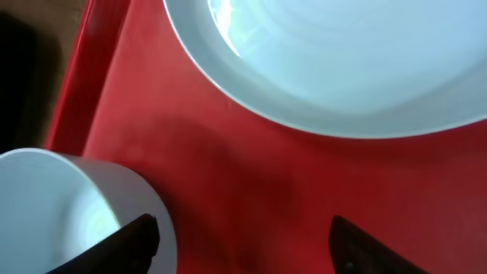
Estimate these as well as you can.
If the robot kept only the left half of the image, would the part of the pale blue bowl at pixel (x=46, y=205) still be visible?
yes
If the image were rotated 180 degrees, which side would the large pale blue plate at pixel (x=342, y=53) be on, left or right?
left
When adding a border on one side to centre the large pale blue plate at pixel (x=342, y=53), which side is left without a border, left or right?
left
